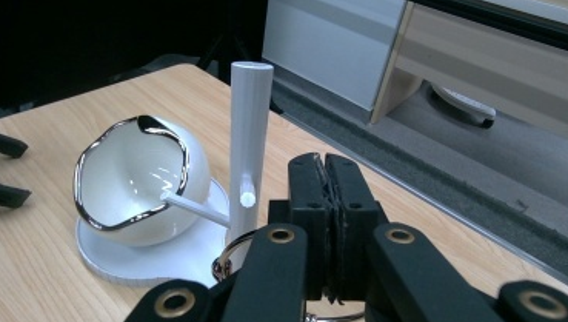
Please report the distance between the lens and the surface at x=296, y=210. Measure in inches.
3.2
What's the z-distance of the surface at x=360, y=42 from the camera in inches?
59.9
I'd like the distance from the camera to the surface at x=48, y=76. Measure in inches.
53.2
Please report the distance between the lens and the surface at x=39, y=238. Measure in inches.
14.5
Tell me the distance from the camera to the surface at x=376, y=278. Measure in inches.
2.7
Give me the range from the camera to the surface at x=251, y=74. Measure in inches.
6.1
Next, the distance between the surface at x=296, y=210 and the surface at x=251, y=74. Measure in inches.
3.7
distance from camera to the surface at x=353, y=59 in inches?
62.7
